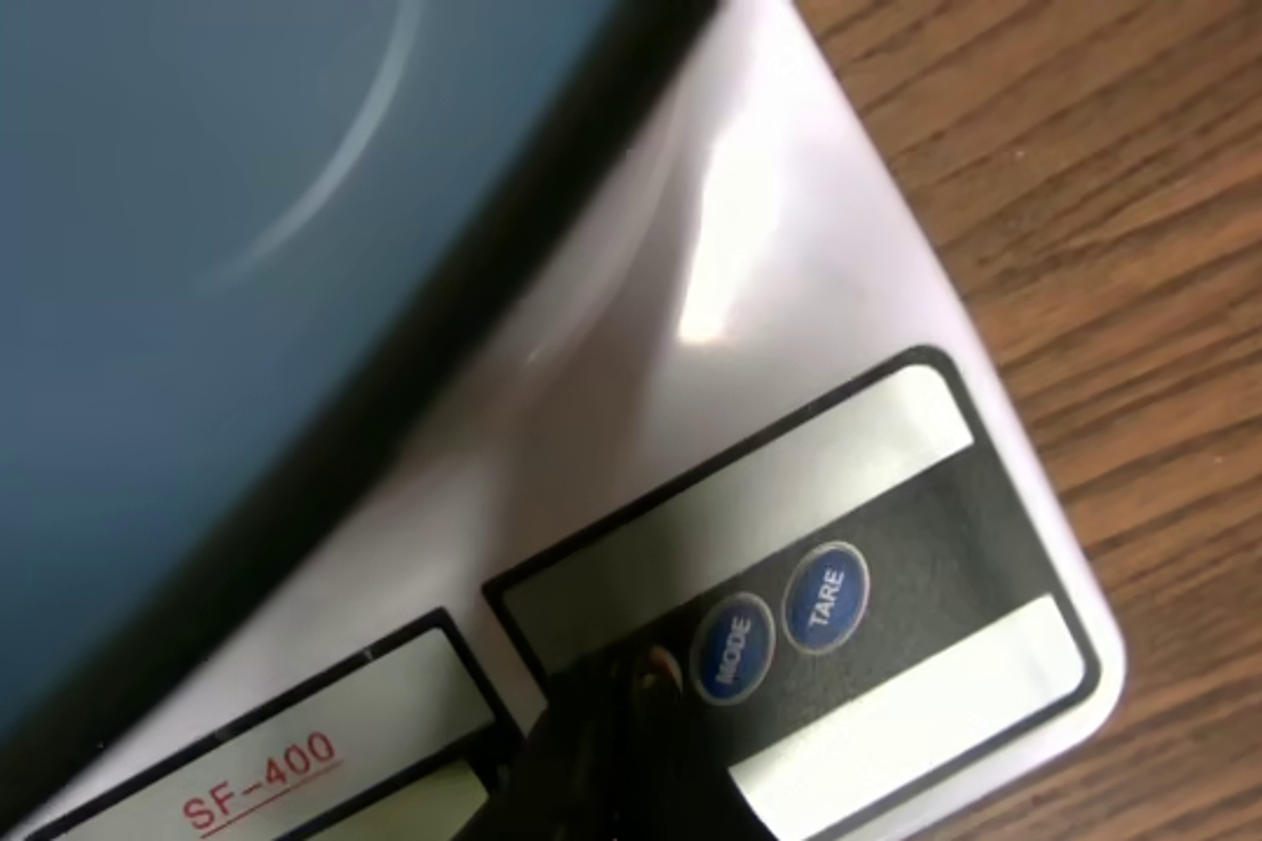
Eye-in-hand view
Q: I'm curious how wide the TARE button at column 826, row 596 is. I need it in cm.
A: The TARE button at column 826, row 596: about 1.1 centimetres.
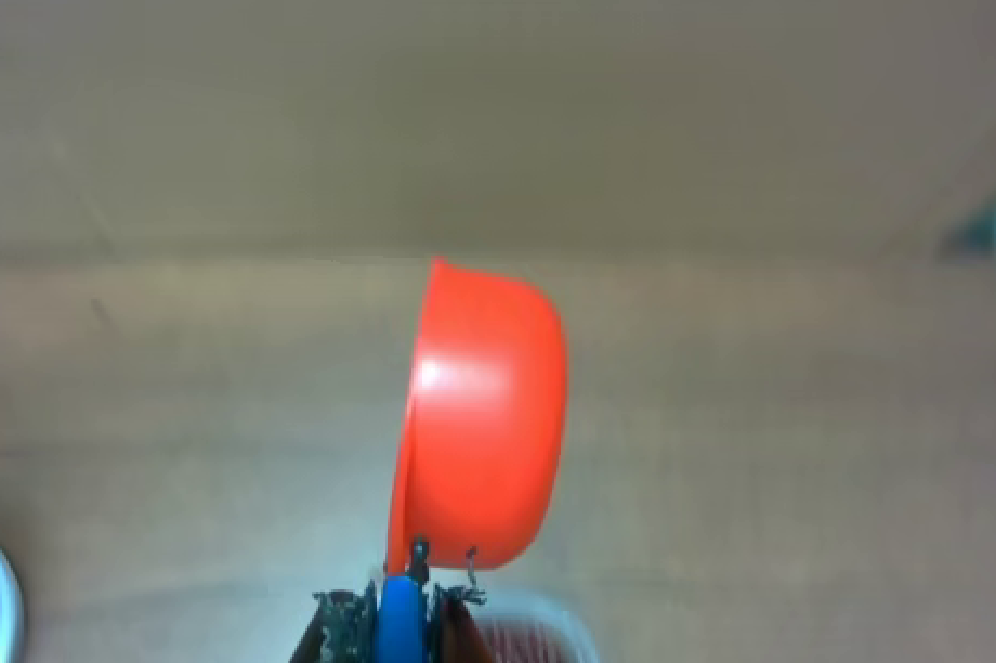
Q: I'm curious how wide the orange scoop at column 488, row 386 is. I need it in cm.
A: The orange scoop at column 488, row 386: about 2.8 centimetres.
